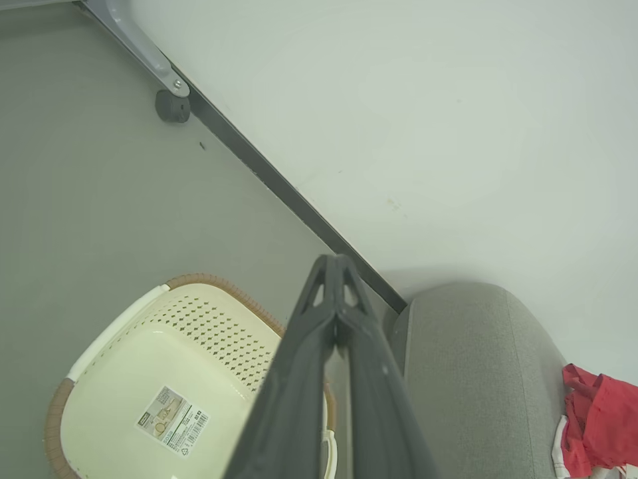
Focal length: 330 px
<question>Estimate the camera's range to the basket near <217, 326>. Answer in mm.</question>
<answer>464 mm</answer>
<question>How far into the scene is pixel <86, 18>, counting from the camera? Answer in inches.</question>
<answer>23.6 in</answer>
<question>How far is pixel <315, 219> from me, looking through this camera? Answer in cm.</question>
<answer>79.6 cm</answer>
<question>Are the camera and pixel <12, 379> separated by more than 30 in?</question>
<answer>no</answer>
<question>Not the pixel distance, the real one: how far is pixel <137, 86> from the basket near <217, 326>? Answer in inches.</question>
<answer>19.1 in</answer>
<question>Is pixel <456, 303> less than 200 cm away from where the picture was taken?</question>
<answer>yes</answer>
